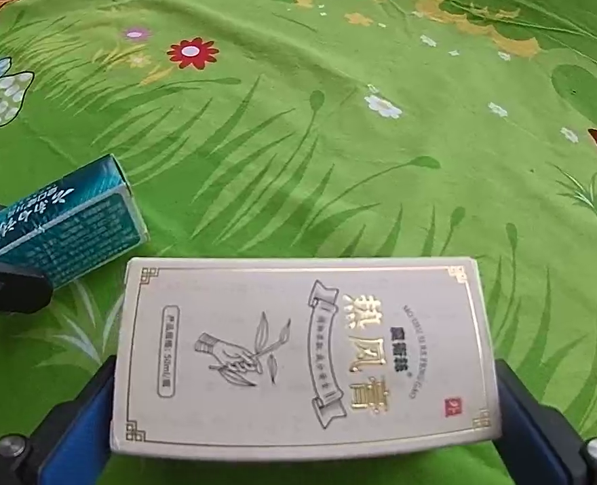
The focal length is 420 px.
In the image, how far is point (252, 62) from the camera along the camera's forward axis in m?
0.236

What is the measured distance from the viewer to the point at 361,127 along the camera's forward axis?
0.677 ft

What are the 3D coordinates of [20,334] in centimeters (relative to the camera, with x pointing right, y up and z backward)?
(-11.7, -3.9, -14.5)

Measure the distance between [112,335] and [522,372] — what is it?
16.0 cm

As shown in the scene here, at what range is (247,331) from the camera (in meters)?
0.097

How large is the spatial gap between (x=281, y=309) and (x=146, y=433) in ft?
0.144

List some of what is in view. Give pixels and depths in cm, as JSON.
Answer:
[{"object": "bigger cream box", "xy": [306, 357], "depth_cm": 9.4}]

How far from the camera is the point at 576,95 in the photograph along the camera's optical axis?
228 millimetres

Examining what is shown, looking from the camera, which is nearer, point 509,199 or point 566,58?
point 509,199

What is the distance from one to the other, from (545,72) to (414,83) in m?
0.109

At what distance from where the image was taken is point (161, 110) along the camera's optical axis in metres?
0.213

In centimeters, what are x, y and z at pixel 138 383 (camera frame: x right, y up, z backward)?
(-3.8, -3.3, -9.0)

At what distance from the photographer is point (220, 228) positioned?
17.2 centimetres

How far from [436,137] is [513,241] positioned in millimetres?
68

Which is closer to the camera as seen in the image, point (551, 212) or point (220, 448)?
point (220, 448)

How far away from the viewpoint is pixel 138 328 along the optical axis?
0.096m

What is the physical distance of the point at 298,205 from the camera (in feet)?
0.586

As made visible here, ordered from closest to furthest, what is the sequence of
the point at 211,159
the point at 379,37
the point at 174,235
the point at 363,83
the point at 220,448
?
the point at 220,448
the point at 174,235
the point at 211,159
the point at 363,83
the point at 379,37
